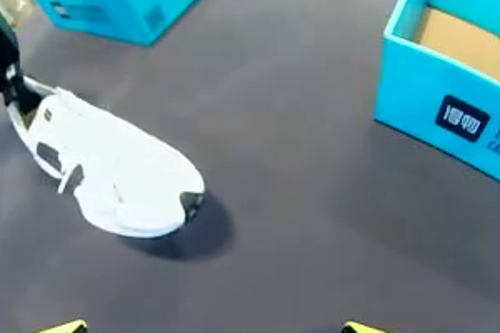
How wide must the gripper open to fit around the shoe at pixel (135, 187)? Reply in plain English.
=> Something like 9.5 cm.
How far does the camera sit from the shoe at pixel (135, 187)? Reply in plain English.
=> Around 31.8 cm.
